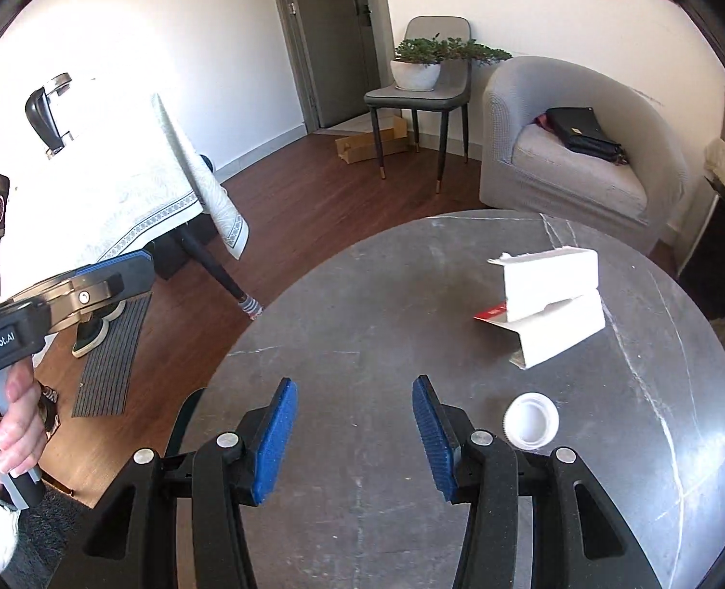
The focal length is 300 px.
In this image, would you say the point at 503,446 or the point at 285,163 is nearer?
the point at 503,446

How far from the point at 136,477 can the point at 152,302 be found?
4.237 ft

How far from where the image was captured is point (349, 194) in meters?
1.313

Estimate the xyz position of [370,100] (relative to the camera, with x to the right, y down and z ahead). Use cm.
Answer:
(3.9, -83.7, 107.6)

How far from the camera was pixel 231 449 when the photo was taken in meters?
0.069

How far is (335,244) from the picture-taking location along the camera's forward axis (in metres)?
1.076

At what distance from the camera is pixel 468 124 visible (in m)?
1.304

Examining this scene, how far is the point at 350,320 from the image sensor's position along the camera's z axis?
0.644ft

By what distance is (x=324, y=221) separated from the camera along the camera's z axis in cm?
119.0

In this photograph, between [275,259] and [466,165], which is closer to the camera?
[275,259]

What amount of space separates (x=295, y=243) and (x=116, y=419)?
0.959 m

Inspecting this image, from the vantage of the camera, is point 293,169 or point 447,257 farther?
point 293,169

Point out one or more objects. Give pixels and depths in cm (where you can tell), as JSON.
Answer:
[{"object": "black bag", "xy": [581, 133]}, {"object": "white bottle cap", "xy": [531, 420], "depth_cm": 13.3}, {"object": "potted plant", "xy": [417, 63], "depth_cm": 90.8}, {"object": "dark round table", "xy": [384, 289], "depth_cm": 21.1}, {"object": "grey armchair", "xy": [576, 174], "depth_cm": 65.3}]

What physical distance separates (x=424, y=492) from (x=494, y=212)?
244 mm

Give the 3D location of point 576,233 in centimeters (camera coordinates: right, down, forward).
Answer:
(20.8, -6.1, 22.8)

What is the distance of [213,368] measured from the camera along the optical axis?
790 millimetres

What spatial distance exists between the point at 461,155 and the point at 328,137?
39.83 inches

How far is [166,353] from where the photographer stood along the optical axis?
0.845m
